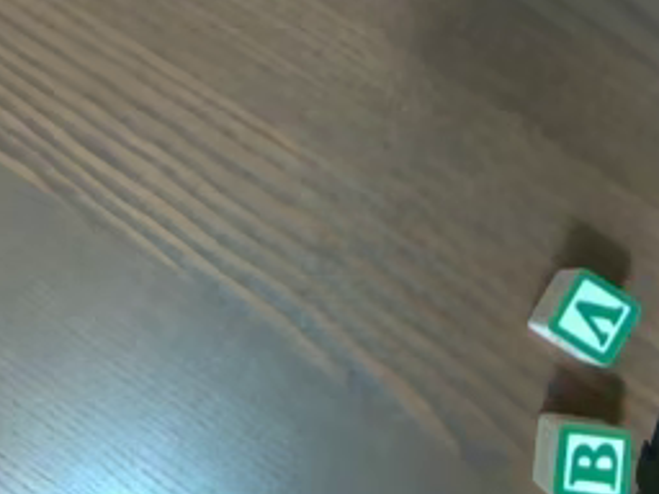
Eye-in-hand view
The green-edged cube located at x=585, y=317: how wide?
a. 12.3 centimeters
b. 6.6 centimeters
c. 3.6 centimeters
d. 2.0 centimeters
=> c.
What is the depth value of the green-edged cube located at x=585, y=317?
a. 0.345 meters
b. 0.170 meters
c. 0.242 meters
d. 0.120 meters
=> a.
